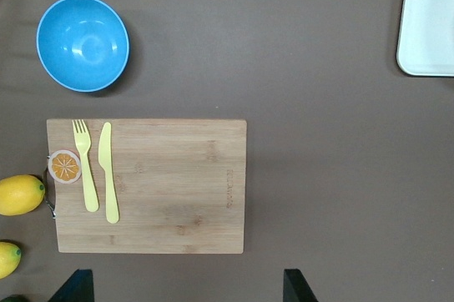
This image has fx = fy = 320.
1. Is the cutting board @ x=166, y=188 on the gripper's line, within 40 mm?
no
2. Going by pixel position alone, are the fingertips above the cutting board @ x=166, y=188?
no
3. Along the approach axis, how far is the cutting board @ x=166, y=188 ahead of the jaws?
approx. 385 mm
